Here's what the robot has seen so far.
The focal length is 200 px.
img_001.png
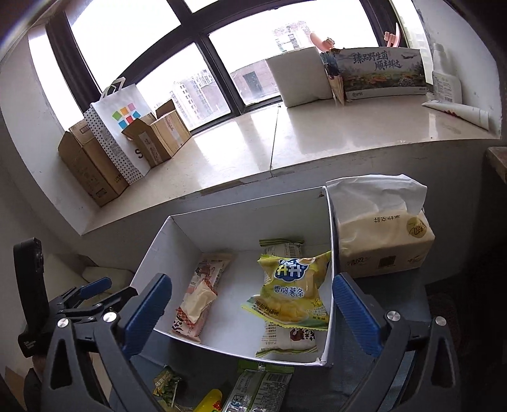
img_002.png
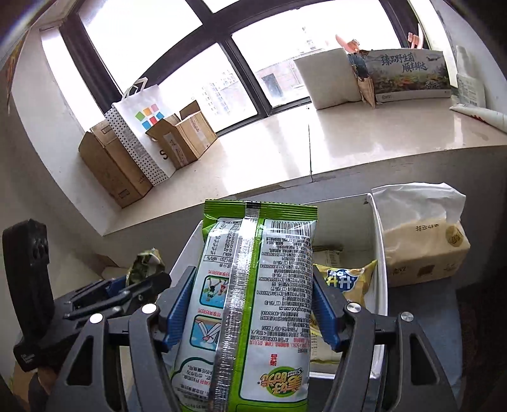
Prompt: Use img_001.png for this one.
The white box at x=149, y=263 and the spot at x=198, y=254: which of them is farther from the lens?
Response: Of the white box at x=149, y=263 and the spot at x=198, y=254, the one sitting further away is the spot at x=198, y=254.

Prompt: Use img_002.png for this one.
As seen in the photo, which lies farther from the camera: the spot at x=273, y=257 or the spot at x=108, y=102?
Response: Between the spot at x=108, y=102 and the spot at x=273, y=257, the one that lies farther from the camera is the spot at x=108, y=102.

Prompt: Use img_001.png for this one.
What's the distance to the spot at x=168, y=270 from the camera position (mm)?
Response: The image puts the spot at x=168, y=270 at a depth of 333 mm.

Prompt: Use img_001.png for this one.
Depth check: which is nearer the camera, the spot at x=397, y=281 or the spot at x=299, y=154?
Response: Between the spot at x=397, y=281 and the spot at x=299, y=154, the one more in the foreground is the spot at x=397, y=281.

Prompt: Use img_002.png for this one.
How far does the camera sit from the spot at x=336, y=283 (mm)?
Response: The spot at x=336, y=283 sits 177 mm from the camera.

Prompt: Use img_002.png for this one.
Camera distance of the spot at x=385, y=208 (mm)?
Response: Seen from the camera, the spot at x=385, y=208 lies at a depth of 195 mm.

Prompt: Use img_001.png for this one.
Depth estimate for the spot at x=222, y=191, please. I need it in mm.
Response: Along the camera's viewing axis, the spot at x=222, y=191 is 348 mm out.

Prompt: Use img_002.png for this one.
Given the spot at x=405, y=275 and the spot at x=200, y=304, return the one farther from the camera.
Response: Between the spot at x=200, y=304 and the spot at x=405, y=275, the one that lies farther from the camera is the spot at x=405, y=275.

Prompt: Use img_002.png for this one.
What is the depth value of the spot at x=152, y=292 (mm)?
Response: The spot at x=152, y=292 lies at roughly 145 mm from the camera.

